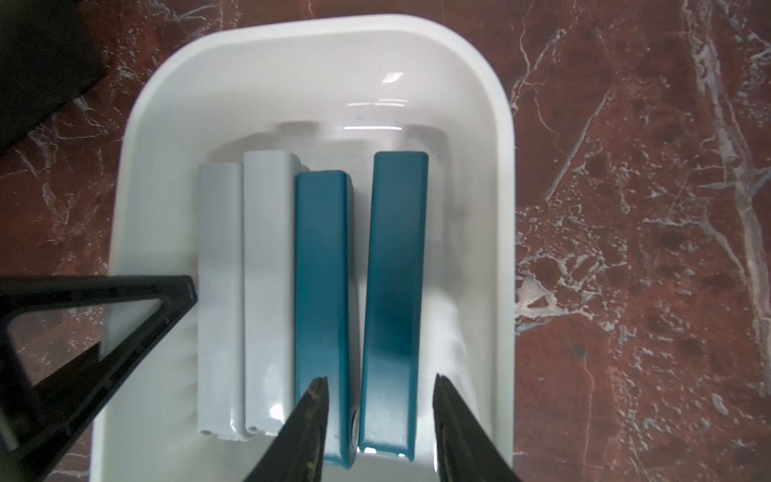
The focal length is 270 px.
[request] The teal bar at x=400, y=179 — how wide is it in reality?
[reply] About 1.0 inches
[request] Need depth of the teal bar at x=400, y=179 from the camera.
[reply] About 5.2 inches
